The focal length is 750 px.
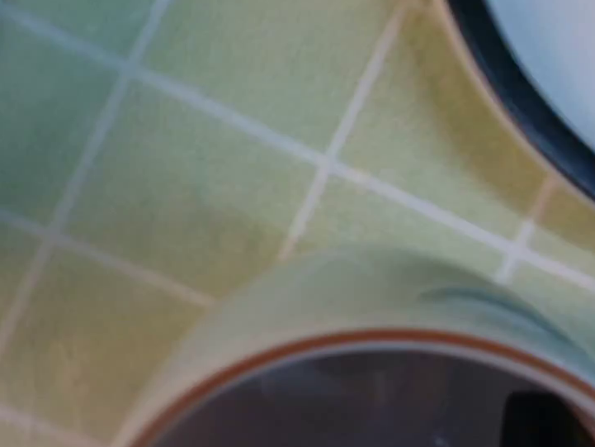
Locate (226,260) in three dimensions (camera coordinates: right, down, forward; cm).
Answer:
(-1.6, 0.8, 16.7)

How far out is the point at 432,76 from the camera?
0.555 feet

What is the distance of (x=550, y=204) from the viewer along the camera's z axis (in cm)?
17.2

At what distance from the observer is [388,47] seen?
0.552 feet

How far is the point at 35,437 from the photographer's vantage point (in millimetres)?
164

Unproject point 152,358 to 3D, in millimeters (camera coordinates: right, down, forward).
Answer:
(-32, 30, 165)

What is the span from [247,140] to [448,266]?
0.054 meters

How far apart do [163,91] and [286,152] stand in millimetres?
30

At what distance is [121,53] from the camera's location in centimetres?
16.4

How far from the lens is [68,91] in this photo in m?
0.163

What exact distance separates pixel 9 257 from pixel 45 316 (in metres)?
0.015

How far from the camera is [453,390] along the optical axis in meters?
0.165

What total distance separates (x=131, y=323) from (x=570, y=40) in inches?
4.52

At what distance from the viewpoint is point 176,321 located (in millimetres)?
166

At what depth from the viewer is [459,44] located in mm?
152

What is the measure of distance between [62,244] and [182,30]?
0.053 meters

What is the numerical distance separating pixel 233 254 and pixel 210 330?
0.018m

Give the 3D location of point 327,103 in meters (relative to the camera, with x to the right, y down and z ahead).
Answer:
(0.007, -0.027, 0.168)
